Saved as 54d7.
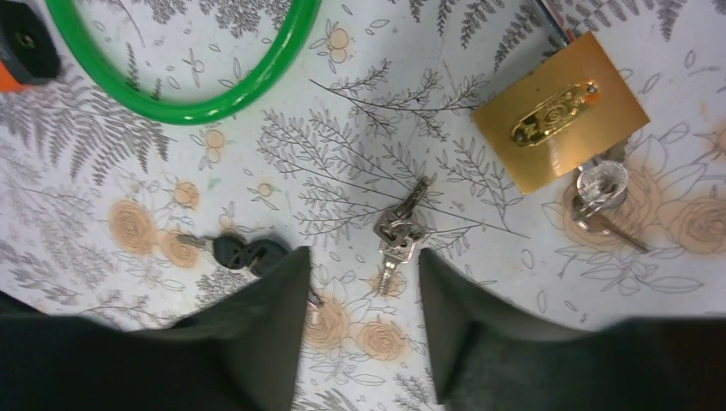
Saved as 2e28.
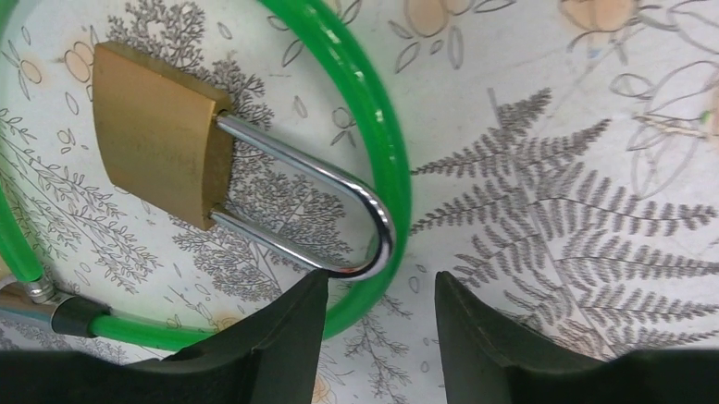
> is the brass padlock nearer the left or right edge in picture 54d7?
right
